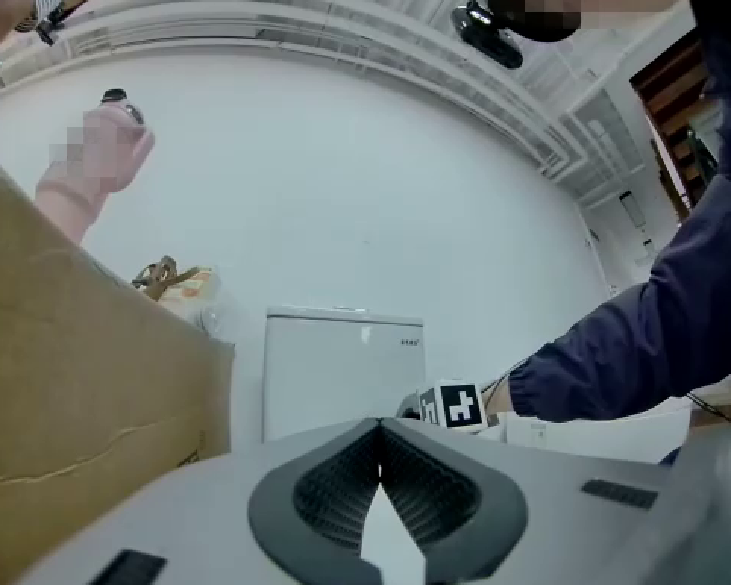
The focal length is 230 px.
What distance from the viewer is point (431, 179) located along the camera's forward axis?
1.113 meters

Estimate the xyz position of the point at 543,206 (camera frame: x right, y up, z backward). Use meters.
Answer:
(1.513, 0.770, -1.607)

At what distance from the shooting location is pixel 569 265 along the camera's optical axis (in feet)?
4.792

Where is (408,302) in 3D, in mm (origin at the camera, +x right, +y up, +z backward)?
(156, -35, -813)

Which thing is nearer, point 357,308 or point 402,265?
point 357,308

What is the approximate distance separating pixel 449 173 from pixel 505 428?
131.7 centimetres

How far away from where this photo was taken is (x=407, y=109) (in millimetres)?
1316

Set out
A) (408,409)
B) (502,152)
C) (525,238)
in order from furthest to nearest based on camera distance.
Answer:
1. (502,152)
2. (525,238)
3. (408,409)

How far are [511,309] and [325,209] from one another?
0.975 metres

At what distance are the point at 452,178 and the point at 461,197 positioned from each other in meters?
0.142

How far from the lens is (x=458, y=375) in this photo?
2.555 feet

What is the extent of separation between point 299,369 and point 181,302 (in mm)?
281

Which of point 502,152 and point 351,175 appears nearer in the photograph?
point 351,175

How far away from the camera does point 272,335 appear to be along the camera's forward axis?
425 millimetres

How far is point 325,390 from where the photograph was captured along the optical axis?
0.415m

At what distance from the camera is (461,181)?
1.219m

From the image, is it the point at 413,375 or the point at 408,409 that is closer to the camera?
the point at 408,409

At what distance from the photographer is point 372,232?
2.830ft

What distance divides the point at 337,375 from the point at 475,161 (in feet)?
5.389

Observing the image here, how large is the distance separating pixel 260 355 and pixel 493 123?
2.495 meters

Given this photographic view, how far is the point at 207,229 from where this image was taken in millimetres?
648

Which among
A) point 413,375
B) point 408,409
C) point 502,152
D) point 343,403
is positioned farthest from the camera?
point 502,152

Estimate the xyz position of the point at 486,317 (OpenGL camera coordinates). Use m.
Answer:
(0.530, -0.105, -0.925)
